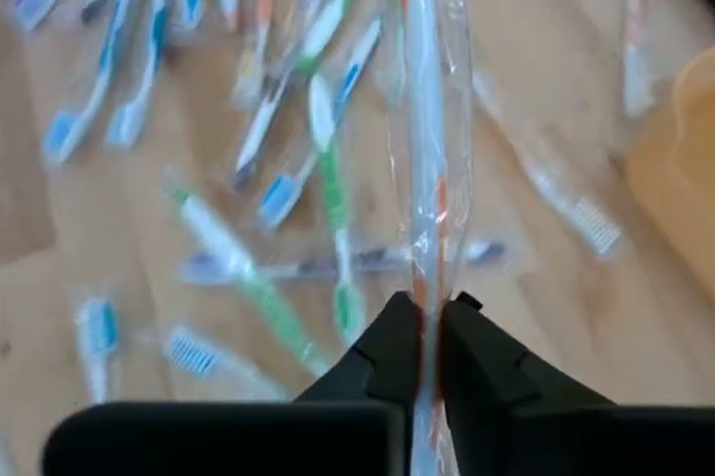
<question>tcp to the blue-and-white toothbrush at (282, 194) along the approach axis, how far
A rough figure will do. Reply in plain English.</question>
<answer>The approach depth from the fingertips to the blue-and-white toothbrush at (282, 194) is about 16 centimeters.</answer>
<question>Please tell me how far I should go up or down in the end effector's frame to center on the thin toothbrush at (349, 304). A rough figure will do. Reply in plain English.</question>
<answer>The up/down move of the end effector in its own frame that lines it up with the thin toothbrush at (349, 304) is 7 centimeters down.</answer>
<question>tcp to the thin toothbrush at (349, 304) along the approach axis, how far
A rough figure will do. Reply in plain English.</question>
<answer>The approach depth from the fingertips to the thin toothbrush at (349, 304) is about 13 centimeters.</answer>
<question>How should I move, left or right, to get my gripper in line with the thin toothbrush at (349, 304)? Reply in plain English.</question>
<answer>The thin toothbrush at (349, 304) is positioned to the gripper's left.</answer>
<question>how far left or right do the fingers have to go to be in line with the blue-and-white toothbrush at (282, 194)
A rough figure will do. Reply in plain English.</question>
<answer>To line the gripper up with the blue-and-white toothbrush at (282, 194), it needs to move 7 centimeters left.</answer>
